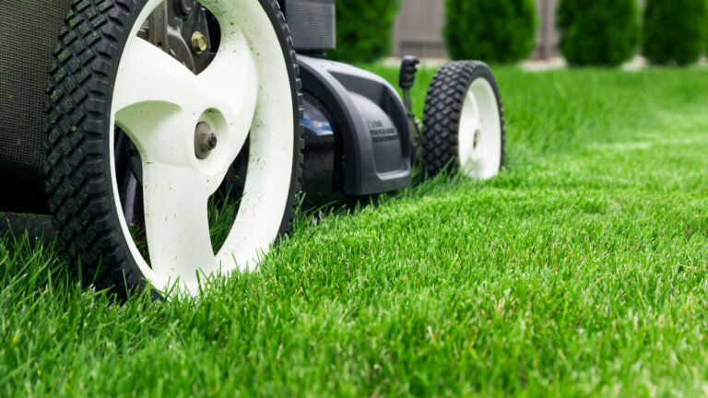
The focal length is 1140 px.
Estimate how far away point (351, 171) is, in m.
1.59
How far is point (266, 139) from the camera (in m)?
1.42
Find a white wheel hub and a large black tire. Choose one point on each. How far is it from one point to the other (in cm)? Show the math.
White wheel hub: pixel (480, 132), depth ≈ 196.9 cm
Large black tire: pixel (451, 114), depth ≈ 181.2 cm
Difference in the image plane ≈ 6.7 cm
Depth difference = 196.9 − 181.2 = 15.7 cm
Distance = √(difference in the image plane² + depth difference²) = √(6.7² + 15.7²) = 17.1 cm
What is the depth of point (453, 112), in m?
1.81
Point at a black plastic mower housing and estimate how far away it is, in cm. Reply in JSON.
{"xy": [357, 127], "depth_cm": 157.1}
